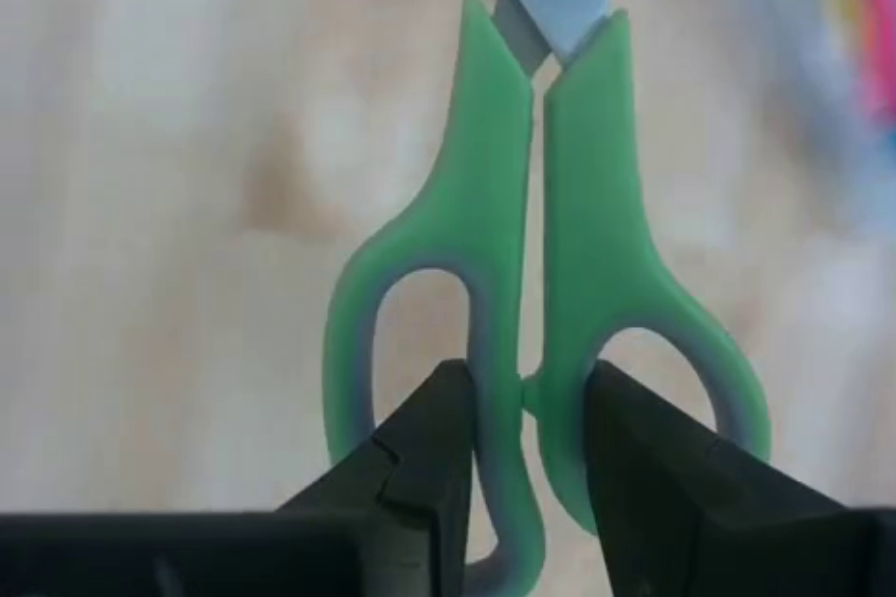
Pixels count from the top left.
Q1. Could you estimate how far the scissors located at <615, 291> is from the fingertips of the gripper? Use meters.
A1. The gap between the jaw tips and the scissors located at <615, 291> is about 0.026 m.

